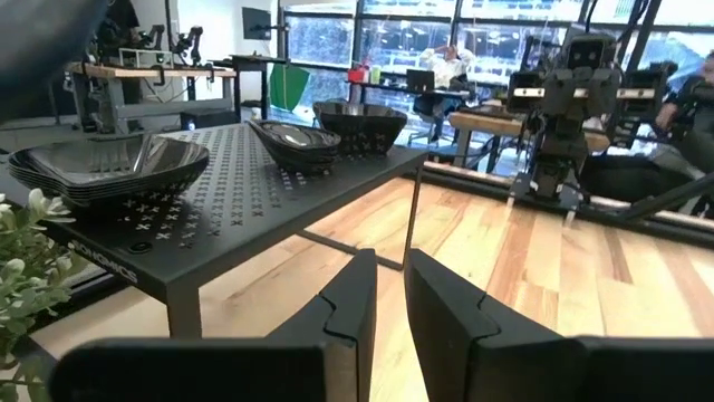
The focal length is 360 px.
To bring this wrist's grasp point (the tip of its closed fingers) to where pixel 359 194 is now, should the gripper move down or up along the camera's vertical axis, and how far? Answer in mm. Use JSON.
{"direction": "up", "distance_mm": 26}

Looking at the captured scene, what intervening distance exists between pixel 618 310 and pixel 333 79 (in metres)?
4.791

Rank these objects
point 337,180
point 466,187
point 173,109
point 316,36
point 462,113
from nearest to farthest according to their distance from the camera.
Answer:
point 337,180 → point 466,187 → point 462,113 → point 173,109 → point 316,36

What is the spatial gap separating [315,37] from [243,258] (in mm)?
5116

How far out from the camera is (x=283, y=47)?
182.56 inches

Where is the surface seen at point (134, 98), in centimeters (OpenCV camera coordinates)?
(-201.0, -94.5, 320.1)

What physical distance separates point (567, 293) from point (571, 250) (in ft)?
0.442

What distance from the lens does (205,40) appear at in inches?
145.37

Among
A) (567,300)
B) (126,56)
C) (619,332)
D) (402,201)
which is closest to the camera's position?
(619,332)

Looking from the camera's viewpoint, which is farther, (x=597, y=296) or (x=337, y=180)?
(x=597, y=296)

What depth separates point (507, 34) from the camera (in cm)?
407.3

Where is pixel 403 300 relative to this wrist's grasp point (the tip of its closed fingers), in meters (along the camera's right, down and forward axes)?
(0.038, 0.086, 0.284)

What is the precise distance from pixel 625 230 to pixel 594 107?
27.7 centimetres

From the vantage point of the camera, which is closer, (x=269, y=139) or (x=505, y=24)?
(x=269, y=139)

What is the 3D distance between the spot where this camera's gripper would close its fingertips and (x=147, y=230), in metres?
0.131

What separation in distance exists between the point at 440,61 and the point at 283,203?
13.914ft

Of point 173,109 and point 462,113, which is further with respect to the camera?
point 173,109

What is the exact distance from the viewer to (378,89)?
4.646 m

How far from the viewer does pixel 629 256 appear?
53.9 cm

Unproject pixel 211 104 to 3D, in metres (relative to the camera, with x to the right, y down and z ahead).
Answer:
(-1.465, -0.992, 3.566)

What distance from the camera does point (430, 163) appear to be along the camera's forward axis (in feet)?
3.074

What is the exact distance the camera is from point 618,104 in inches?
19.29

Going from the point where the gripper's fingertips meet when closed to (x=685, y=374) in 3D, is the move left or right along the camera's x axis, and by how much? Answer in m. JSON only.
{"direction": "right", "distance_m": 0.023}

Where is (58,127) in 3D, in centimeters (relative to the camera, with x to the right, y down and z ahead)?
(-332.5, -84.8, 395.1)

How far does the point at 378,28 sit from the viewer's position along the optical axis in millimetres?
4490

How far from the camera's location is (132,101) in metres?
3.187

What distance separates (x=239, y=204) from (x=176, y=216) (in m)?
0.035
